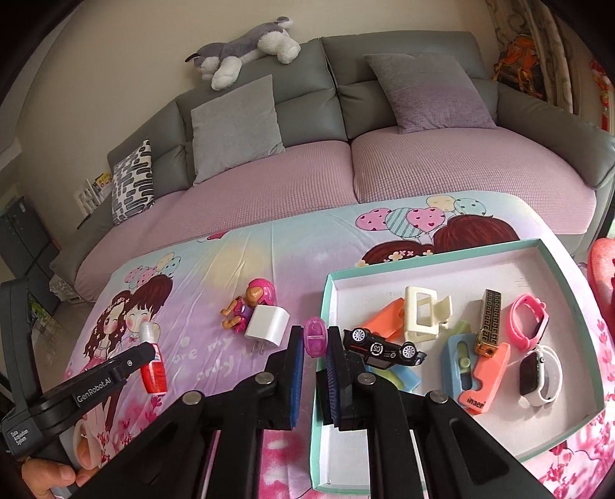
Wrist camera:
- deeper of point (284, 279) and point (421, 327): point (284, 279)
- camera-to-point (314, 121) distance (inches): 32.0
- far object point (259, 111) vs point (440, 362): point (259, 111)
- point (421, 327) / point (359, 123) distance (inches): 34.8
- point (359, 123) camera range (inches): 31.3
- point (380, 407) depth from viewpoint (inches): 2.5
- dist point (284, 279) to point (314, 121) (inches): 30.6
